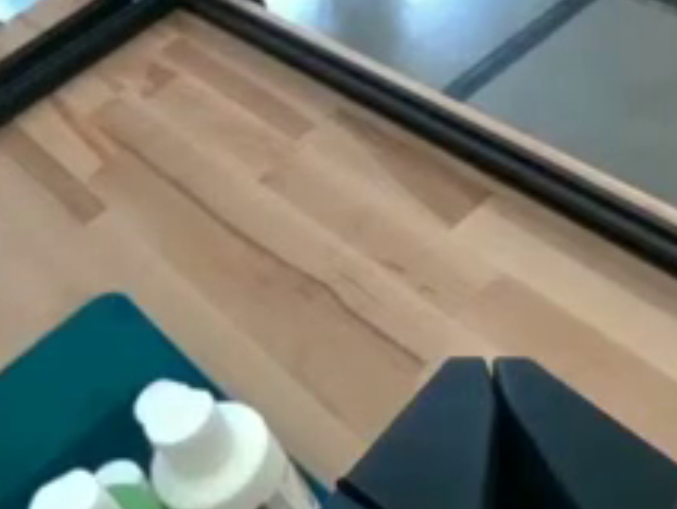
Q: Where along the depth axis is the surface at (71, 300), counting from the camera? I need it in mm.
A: 729 millimetres.
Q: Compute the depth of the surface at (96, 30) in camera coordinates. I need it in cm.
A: Close to 97.4 centimetres.
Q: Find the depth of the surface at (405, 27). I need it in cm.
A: Maybe 240.7 centimetres.
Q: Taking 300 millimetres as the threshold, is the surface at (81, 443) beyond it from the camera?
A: Yes
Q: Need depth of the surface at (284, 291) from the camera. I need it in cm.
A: Roughly 66.0 centimetres from the viewpoint.
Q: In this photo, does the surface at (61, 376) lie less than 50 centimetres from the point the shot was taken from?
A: No
